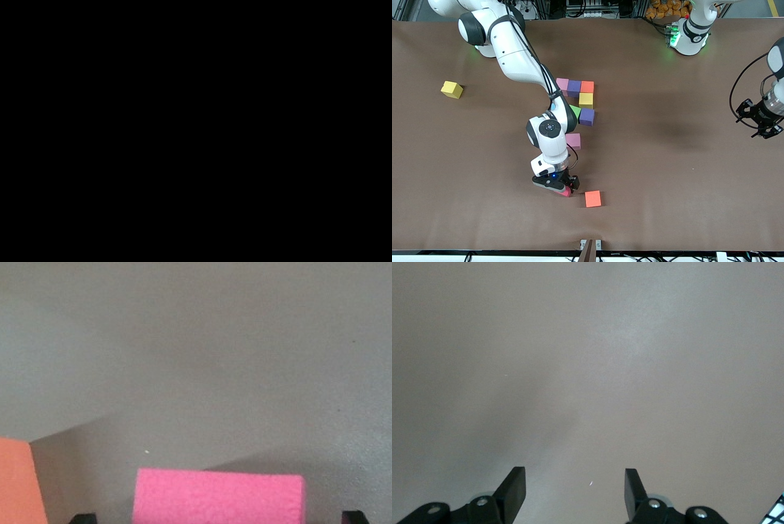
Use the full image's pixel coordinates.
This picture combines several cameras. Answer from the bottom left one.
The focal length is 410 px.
offset from gripper axis to the pinkish-red block seen at <225, 517>:
Right: 0.1in, then up: 0.4in
depth reading for the pinkish-red block seen at <225, 517>:
5.6in
